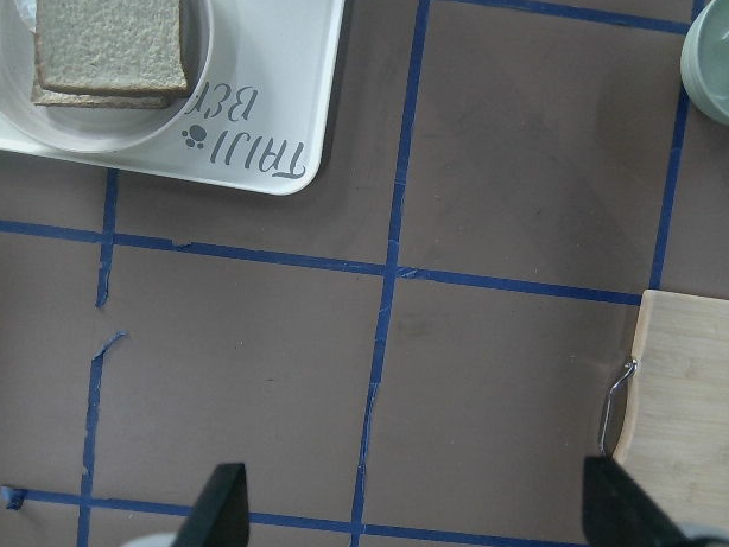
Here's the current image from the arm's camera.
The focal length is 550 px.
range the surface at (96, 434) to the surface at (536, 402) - 0.391 m
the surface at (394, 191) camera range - 0.474 m
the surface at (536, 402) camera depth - 0.494 m
